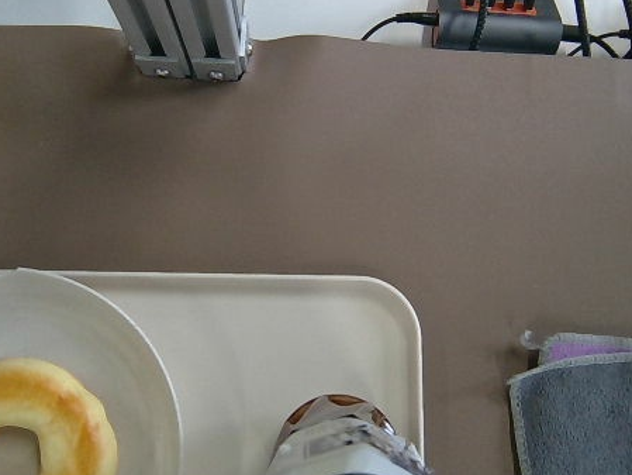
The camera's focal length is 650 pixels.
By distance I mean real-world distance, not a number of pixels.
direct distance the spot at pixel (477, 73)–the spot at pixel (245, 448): 10.5 inches
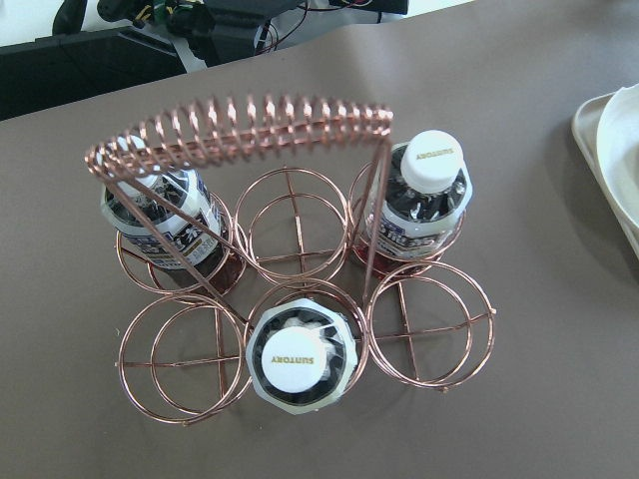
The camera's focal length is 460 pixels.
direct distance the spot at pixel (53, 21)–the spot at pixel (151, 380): 22.3 inches
